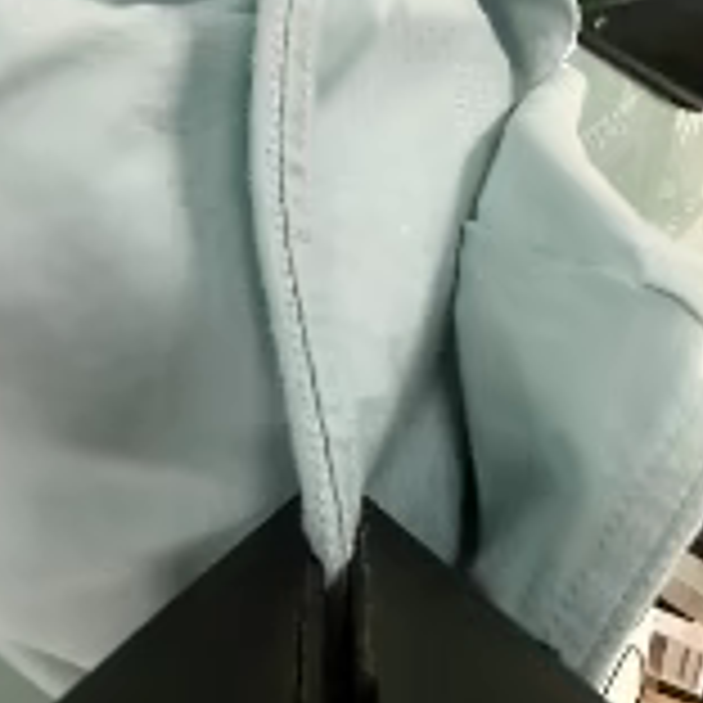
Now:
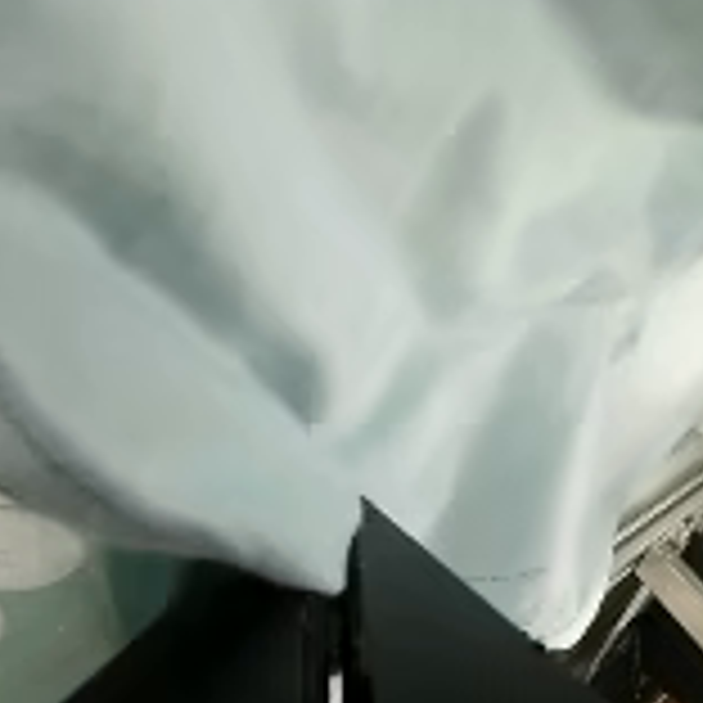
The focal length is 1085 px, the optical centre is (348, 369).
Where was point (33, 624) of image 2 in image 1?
out of view
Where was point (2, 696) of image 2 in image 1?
out of view
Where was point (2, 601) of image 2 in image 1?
out of view
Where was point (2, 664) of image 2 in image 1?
out of view
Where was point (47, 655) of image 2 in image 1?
out of view
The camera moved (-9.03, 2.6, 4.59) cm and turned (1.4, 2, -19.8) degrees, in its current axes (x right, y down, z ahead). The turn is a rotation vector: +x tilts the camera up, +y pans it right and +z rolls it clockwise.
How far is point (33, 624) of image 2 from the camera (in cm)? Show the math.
Same point in image 1: out of view, so can't triangulate
Depth ≈ 20.1 cm
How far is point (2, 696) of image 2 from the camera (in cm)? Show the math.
Same point in image 1: out of view, so can't triangulate
Depth ≈ 20.7 cm
